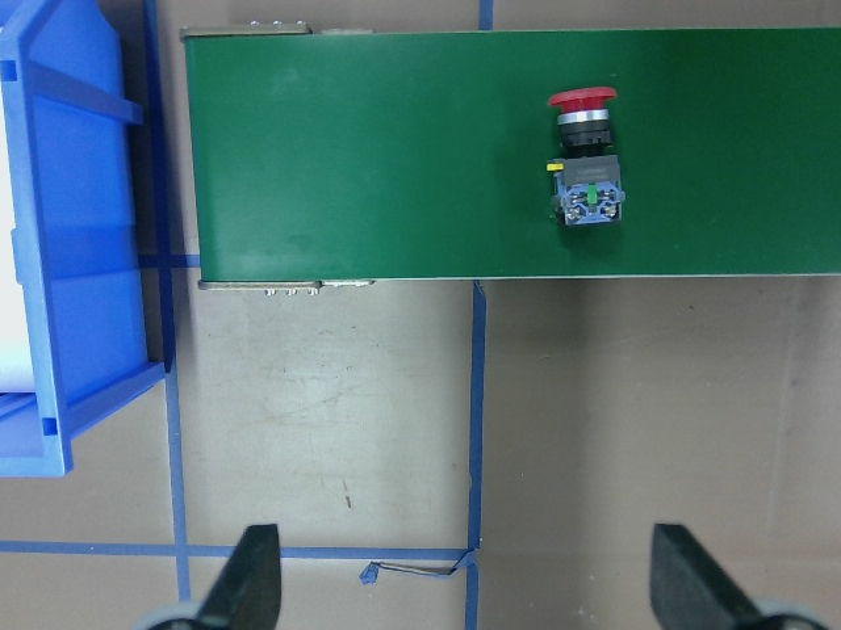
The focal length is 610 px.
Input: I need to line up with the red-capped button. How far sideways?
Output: The sideways correction needed to align the end effector with the red-capped button is 8.1 cm to the right.
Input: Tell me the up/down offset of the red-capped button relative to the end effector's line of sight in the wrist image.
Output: The TCP, moving up or down in the tool frame to center on the red-capped button, needs to go 16.4 cm up.
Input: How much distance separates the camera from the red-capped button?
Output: From the lens, the red-capped button is about 36.4 cm away.
